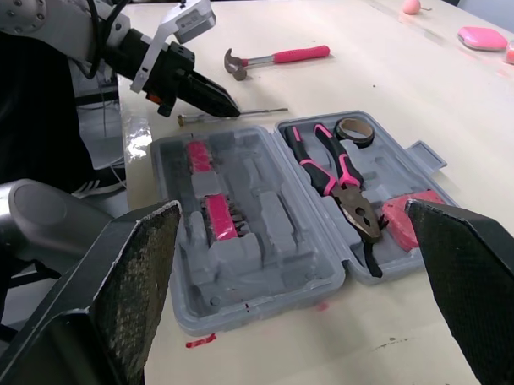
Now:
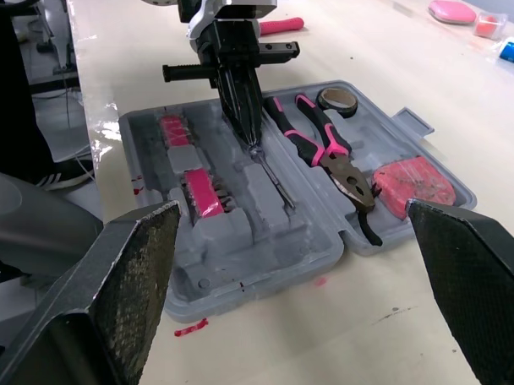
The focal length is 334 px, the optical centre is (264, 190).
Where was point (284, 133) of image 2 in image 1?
[299, 162]
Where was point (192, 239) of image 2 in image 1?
[207, 260]
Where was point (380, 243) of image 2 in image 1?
[380, 275]
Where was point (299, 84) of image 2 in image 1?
[319, 113]
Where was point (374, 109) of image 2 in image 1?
[389, 140]
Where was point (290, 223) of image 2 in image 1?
[297, 249]
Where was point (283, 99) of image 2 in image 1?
[302, 128]
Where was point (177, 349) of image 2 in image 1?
[187, 360]
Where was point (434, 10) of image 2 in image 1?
[464, 37]
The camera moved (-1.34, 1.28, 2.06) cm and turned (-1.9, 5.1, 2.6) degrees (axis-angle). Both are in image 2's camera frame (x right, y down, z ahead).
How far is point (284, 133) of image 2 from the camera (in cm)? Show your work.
Same point in image 1: (299, 162)
Lens distortion: small
With the camera's turn undone = (299, 162) rotated by (1.9, -5.1, -2.6) degrees = (268, 150)
Parallax in y = 150 - 133 = 17 px
Pixels from centre = 150 - 190 = -40 px
Depth = (focal length * move down - pixels from centre * move ahead) / parallax = (334 * 1.28 - (-40) * 2.06) / 17 = (427.52 - (-82.4)) / 17 = 509.92 / 17 = 30.0 cm
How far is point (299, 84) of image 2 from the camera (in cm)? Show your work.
Same point in image 1: (319, 113)
Lens distortion: small
With the camera's turn undone = (319, 113) rotated by (1.9, -5.1, -2.6) degrees = (285, 100)
Parallax in y = 100 - 84 = 16 px
Pixels from centre = 100 - 190 = -90 px
Depth = (focal length * move down - pixels from centre * move ahead) / parallax = (334 * 1.28 - (-90) * 2.06) / 16 = (427.52 - (-185.4)) / 16 = 612.92 / 16 = 38.3 cm
